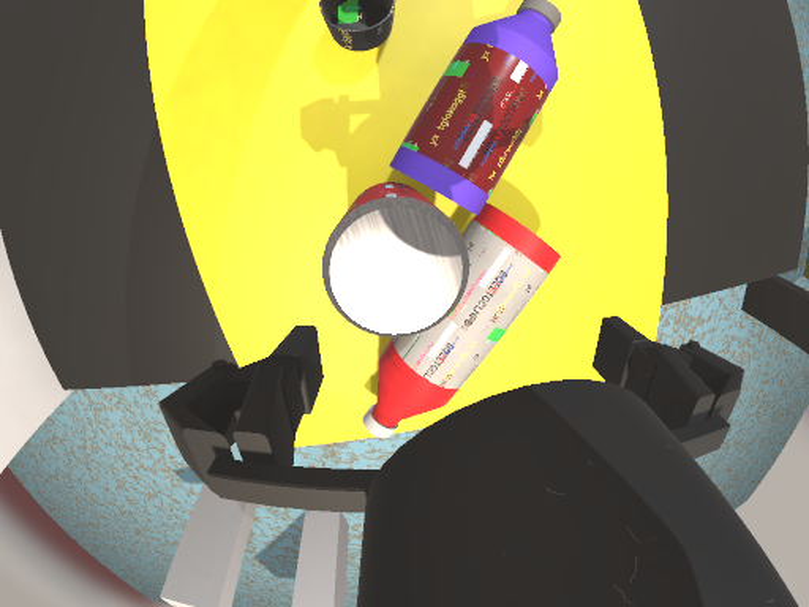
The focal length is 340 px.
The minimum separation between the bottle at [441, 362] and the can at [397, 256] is 1.0 cm.
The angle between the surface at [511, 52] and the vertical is 77 degrees.
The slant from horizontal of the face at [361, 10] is 0 degrees.
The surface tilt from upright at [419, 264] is 90 degrees.
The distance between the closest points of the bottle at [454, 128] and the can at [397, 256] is 0.6 cm.
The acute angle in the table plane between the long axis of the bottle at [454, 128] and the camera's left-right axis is 61 degrees.
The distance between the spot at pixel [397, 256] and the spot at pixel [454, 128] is 9.0 cm.
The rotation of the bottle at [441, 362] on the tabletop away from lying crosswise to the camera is 58 degrees.
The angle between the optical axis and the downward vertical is 24 degrees.
